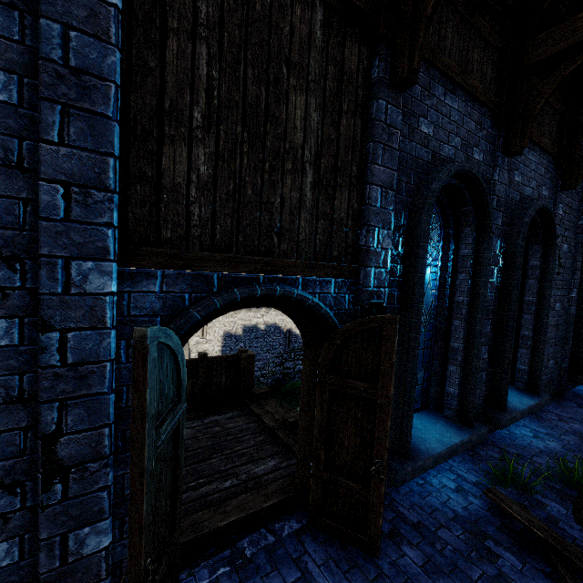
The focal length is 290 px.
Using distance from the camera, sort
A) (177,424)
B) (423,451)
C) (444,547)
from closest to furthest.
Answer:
1. (177,424)
2. (444,547)
3. (423,451)

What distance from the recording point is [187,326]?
2.44 metres

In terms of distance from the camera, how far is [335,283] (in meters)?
3.46

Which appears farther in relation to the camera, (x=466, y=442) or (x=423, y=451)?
(x=466, y=442)

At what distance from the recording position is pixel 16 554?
1985mm

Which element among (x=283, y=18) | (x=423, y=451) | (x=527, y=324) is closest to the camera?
(x=283, y=18)

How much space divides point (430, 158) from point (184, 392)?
14.0 feet

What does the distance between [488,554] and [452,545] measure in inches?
14.8

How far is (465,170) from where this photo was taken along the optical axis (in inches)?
163

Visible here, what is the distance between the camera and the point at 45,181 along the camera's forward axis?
185 cm

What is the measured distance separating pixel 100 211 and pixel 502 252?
6.38 meters

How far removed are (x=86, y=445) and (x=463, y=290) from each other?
529 cm

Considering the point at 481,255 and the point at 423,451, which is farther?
the point at 481,255

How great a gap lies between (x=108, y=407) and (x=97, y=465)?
16.7 inches

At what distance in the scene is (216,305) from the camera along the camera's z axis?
256 cm

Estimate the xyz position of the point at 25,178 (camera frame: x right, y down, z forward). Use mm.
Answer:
(-1682, -718, 1847)

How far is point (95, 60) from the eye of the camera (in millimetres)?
1931

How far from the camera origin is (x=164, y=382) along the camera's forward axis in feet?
7.06

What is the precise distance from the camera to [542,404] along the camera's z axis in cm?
638

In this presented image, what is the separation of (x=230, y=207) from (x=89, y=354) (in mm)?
1605

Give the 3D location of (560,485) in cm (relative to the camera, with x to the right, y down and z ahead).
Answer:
(418, 300, 452)

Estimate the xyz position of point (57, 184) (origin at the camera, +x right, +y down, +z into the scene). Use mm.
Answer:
(-1508, -691, 1882)

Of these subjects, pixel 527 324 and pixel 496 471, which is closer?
pixel 496 471
